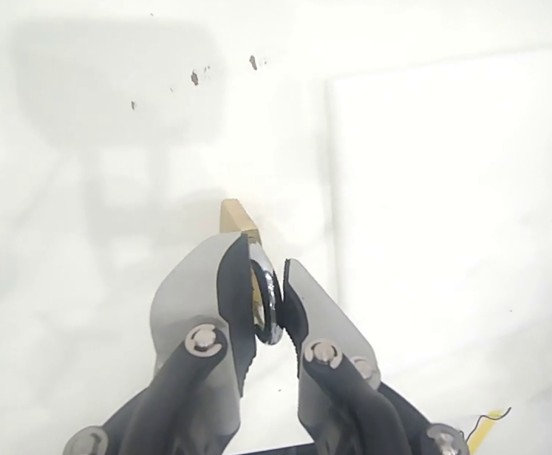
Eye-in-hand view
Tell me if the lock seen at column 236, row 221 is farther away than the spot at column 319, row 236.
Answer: No.
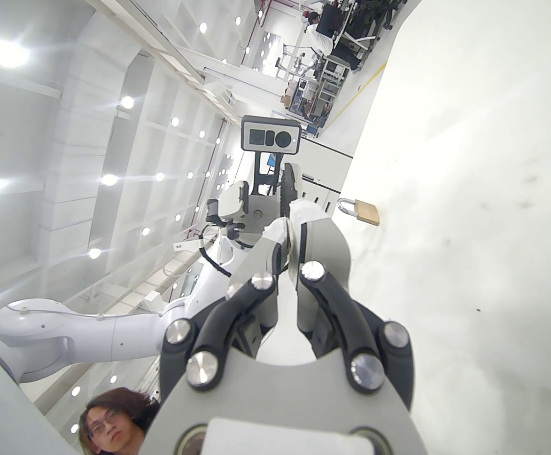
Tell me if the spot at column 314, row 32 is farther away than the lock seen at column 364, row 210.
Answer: Yes.
